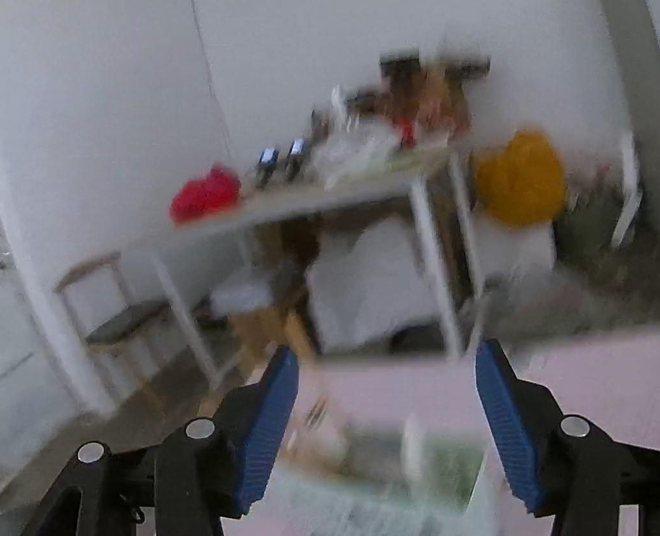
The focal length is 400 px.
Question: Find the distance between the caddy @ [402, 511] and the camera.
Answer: 0.23 m

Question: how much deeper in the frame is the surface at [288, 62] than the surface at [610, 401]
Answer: 1.91 m

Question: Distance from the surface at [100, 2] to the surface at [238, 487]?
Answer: 2.79 m

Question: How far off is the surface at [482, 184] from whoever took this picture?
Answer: 1.68 m

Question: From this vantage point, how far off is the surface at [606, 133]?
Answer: 1.62 m

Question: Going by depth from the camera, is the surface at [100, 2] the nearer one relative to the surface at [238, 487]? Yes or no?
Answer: no

